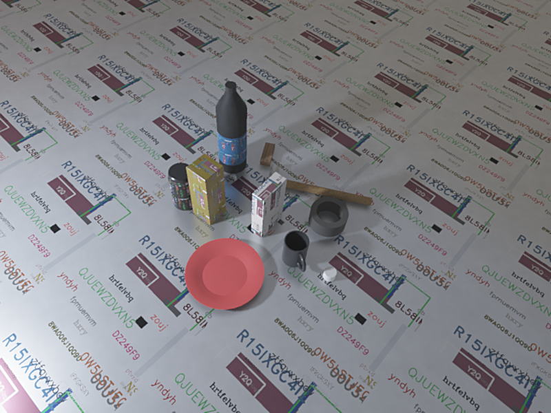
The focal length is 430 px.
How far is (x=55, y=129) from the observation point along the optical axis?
141.5 cm

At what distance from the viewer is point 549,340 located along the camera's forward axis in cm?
109.0

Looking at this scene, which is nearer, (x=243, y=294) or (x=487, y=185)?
(x=243, y=294)

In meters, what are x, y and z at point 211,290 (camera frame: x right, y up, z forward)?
(-0.168, -0.218, 1.110)

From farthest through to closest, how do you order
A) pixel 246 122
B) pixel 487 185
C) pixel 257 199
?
pixel 487 185 → pixel 246 122 → pixel 257 199

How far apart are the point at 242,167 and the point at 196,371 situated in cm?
62.4

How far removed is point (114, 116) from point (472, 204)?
1.214 m

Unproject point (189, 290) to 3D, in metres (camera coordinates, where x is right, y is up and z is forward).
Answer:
(-0.221, -0.213, 1.088)

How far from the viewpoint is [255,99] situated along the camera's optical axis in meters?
1.563

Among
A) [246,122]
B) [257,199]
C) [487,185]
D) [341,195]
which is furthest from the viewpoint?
[487,185]

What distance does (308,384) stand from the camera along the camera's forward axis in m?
0.991

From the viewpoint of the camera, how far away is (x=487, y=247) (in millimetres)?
1245

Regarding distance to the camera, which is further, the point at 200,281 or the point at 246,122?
the point at 246,122

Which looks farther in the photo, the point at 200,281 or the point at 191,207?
the point at 191,207

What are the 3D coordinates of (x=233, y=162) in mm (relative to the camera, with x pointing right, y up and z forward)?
(-130, 134, 1307)

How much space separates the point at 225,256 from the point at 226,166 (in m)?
0.305

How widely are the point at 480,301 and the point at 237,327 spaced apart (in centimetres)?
65.0

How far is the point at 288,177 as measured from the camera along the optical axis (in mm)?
1355

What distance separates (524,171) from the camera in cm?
143.4

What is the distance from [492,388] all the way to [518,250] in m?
0.431

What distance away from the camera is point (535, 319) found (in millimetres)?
1122

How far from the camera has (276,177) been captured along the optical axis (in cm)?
111.9

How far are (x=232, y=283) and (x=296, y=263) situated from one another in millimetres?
179
